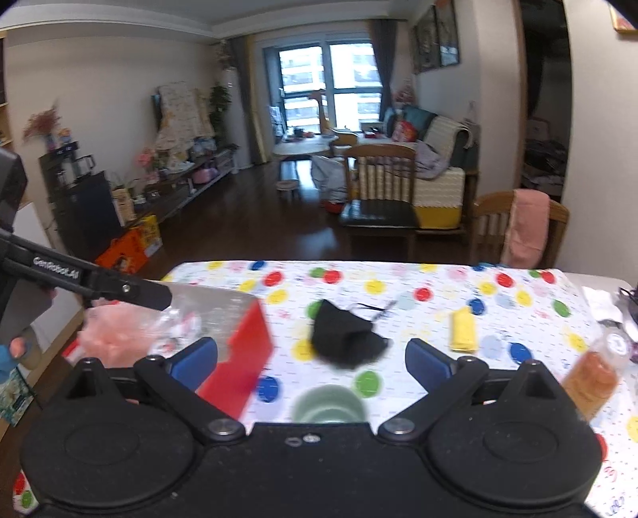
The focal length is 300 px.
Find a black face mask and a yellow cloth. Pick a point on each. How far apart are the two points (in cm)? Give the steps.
Black face mask: pixel (344, 340), depth: about 41.2 cm
Yellow cloth: pixel (463, 322), depth: about 42.7 cm
Difference across the image: about 19.7 cm
Depth difference = 42.7 - 41.2 = 1.5 cm
Straight-line distance = sqrt(difference across the image^2 + depth difference^2) = sqrt(19.7^2 + 1.5^2) = 19.8 cm
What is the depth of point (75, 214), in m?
1.589
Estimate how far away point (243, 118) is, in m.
4.149
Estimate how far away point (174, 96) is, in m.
2.861
